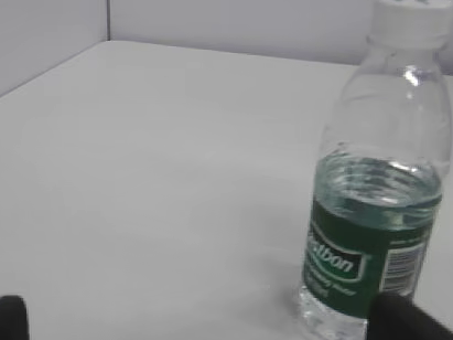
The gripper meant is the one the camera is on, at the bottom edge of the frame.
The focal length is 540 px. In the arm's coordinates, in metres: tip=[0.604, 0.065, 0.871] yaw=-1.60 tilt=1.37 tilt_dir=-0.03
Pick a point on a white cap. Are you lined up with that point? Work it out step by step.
White cap: at (411, 20)
Going straight down, the gripper lands: below the picture
Error right in the picture ≈ 0.089 m
Error up in the picture ≈ 0.142 m
Picture right, in the arm's axes = (cos(yaw), sin(yaw)) = (cos(-1.60), sin(-1.60)) = (-0.029, -1.000)
Picture up, in the arm's axes = (-sin(yaw), cos(yaw)) = (1.000, -0.029)
Move = error right × picture right + error up × picture up = 0.089 × (-0.029, -1.000) + 0.142 × (1.000, -0.029) = (0.139, -0.093) m
New position = tip + move = (0.604, 0.065) + (0.139, -0.093) = (0.743, -0.028) m
Length of the move = √(0.139² + (-0.093)²) = 0.167 m
Lined up (within 0.02 m)? 0.167 ≥ 0.02, so no
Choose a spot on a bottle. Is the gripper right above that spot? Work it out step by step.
Bottle: at (381, 169)
Going straight down, the gripper lands: below the picture
Error right in the picture ≈ 0.086 m
Error up in the picture ≈ 0.130 m
Picture right, in the arm's axes = (cos(yaw), sin(yaw)) = (cos(-1.60), sin(-1.60)) = (-0.029, -1.000)
Picture up, in the arm's axes = (-sin(yaw), cos(yaw)) = (1.000, -0.029)
Move = error right × picture right + error up × picture up = 0.086 × (-0.029, -1.000) + 0.130 × (1.000, -0.029) = (0.128, -0.090) m
New position = tip + move = (0.604, 0.065) + (0.128, -0.090) = (0.732, -0.025) m
Length of the move = √(0.128² + (-0.090)²) = 0.156 m
Lined up (within 0.02 m)? 0.156 ≥ 0.02, so no
